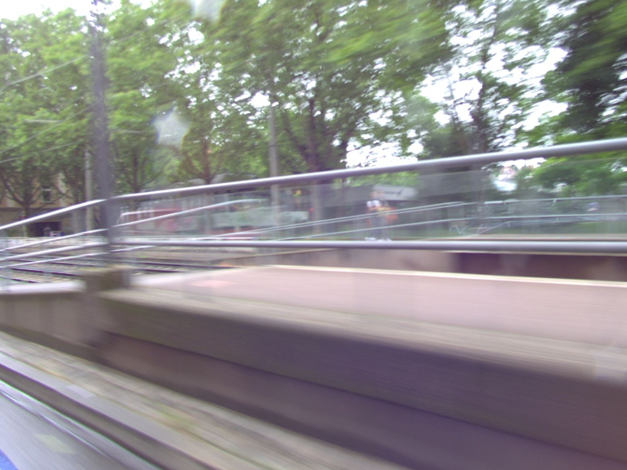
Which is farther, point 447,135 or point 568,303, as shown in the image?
point 447,135

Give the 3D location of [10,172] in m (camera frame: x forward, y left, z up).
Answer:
(44.71, 29.15, 5.85)

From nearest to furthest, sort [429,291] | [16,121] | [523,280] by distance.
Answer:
[429,291], [523,280], [16,121]

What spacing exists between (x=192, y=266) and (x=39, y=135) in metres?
31.4

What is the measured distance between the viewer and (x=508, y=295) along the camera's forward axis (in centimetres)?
359

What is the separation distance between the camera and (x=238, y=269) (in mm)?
16773

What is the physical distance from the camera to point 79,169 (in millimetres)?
40871

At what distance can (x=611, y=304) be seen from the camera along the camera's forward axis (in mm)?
3111

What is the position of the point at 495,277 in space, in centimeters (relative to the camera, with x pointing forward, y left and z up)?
(1102, -459, -104)

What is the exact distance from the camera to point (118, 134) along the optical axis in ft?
76.7

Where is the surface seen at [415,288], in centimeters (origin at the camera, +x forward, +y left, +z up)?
(420, -97, -49)

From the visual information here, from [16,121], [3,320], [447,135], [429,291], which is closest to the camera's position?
[429,291]

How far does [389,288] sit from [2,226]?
72.9 m

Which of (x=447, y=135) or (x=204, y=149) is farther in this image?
(x=204, y=149)

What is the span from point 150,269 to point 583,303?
17606 millimetres

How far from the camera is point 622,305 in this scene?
3.04 m

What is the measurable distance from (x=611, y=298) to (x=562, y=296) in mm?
346

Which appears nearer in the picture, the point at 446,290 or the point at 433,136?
the point at 446,290

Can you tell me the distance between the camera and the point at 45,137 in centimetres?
2910

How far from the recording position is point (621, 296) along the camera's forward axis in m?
3.33

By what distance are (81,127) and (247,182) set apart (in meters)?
12.6

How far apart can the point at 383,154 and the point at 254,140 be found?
39.6 feet

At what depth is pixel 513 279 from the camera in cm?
1071
